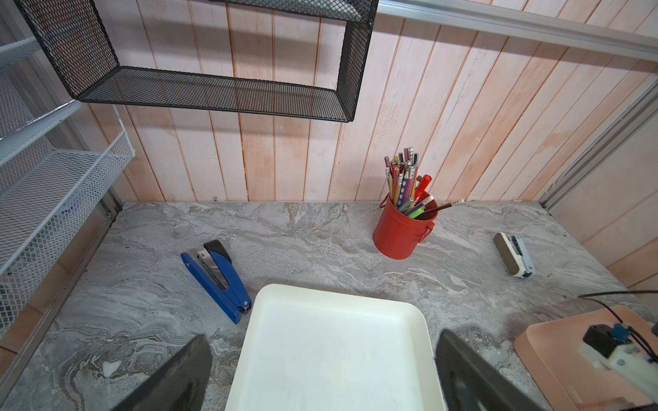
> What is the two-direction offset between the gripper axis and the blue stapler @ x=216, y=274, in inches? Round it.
It's 7 in left and 7 in down.
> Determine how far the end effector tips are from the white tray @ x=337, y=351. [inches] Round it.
Something like 11 in.
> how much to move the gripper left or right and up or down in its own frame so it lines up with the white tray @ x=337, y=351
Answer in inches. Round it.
You'd move 1 in right and 10 in down.
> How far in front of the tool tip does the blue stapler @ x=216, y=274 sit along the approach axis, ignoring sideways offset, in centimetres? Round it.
Roughly 23 cm.
